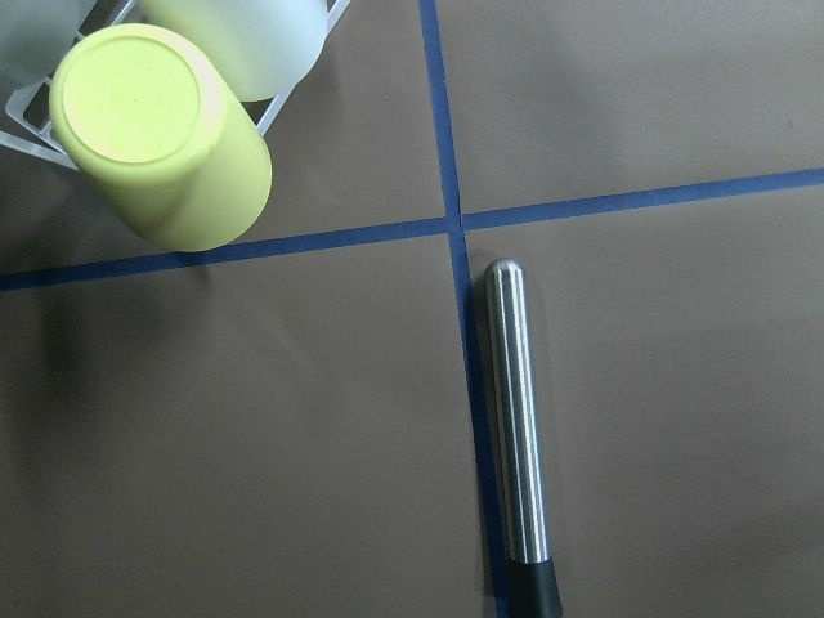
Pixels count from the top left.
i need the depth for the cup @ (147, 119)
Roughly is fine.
20 cm.
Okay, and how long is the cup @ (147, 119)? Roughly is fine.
9 cm.
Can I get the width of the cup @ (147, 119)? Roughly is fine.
6 cm.
